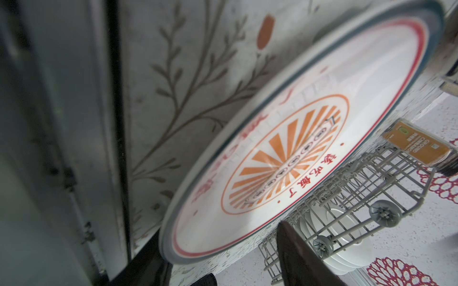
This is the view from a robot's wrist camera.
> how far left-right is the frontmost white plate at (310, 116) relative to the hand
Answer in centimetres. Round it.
4cm right
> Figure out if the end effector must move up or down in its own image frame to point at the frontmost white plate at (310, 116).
up
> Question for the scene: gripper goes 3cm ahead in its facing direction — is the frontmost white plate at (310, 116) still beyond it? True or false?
false
